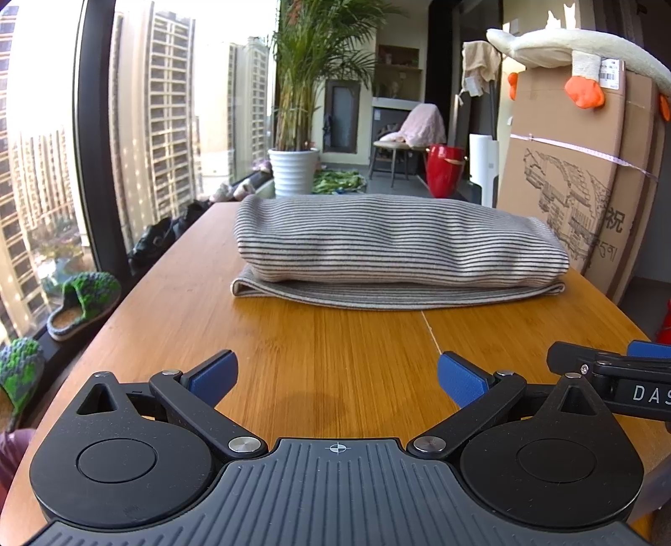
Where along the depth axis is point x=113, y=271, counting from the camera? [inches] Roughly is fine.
29

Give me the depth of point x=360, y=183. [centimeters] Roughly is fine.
295

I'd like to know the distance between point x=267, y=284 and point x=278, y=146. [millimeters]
1865

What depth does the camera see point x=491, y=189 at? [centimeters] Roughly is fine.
130

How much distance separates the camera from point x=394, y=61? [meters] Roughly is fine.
3.40

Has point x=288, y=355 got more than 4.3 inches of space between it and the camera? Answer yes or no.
yes

